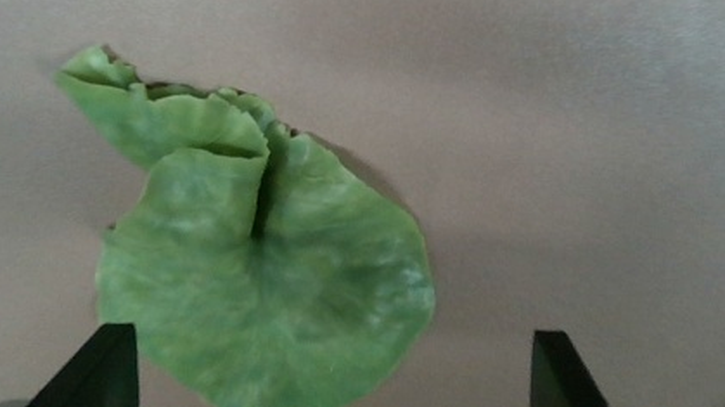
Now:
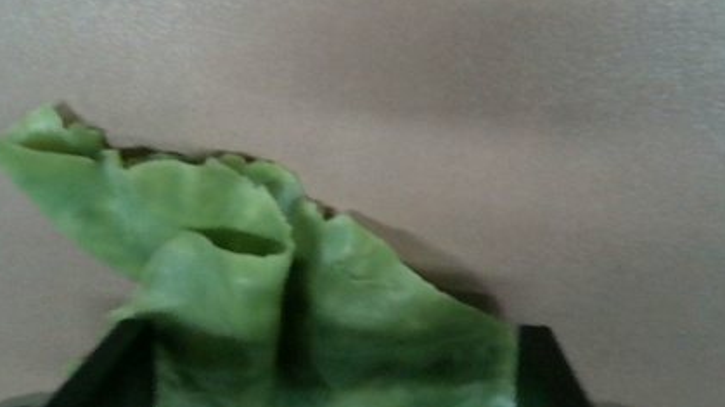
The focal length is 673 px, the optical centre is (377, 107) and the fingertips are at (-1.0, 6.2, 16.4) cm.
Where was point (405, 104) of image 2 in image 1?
[352, 60]
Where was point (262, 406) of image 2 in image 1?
[239, 266]
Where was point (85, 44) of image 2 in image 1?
[126, 3]
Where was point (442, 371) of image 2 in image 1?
[366, 245]
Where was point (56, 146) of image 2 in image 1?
[101, 79]
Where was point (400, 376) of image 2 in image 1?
[337, 246]
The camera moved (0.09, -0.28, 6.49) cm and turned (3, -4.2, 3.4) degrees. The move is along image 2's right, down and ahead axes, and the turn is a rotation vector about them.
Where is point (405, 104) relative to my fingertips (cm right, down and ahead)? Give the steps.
Match in image 1: (352, 60)
Lens distortion: small
With the camera's turn undone = (352, 60) rotated by (-3, 4.2, -3.4) degrees = (400, 95)
Shift in y = 95 - 104 = -9 px, too small to triangulate
Estimated depth ≈ 14.9 cm
Right of the camera = (x - centre x) · depth / focal length = (405 - 377) · 14.9 / 673 = 0.6 cm
Down from the camera = (y - centre y) · depth / focal length = (104 - 107) · 14.9 / 673 = -0.1 cm
Offset = (right, down, depth) - fingertips = (0.6, -0.1, 14.9) - (-1.0, 6.2, 16.4) = (1.6, -6.3, -1.5) cm
Between the fingers? no
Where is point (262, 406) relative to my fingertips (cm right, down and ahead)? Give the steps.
Match in image 1: (239, 266)
Lens distortion: small
With the camera's turn undone = (239, 266) rotated by (-3, 4.2, -3.4) degrees = (299, 308)
Shift in y = 308 - 406 = -98 px
Pixels from centre = 308 - 107 = 201 px
Depth = (focal length · move down - pixels from centre · move ahead) / shift = (673 · (-0.28) - 201 · 6.49) / (-98) = (-188.44 - 1304.49) / (-98) = -1492.93 / (-98) = 15.2 cm
Right of the camera = (x - centre x) · depth / focal length = (262 - 377) · 15.2 / 673 = -2.6 cm
Down from the camera = (y - centre y) · depth / focal length = (406 - 107) · 15.2 / 673 = 6.8 cm
Offset = (right, down, depth) - fingertips = (-2.6, 6.8, 15.2) - (-1.0, 6.2, 16.4) = (-1.6, 0.6, -1.2) cm
Between the fingers? yes
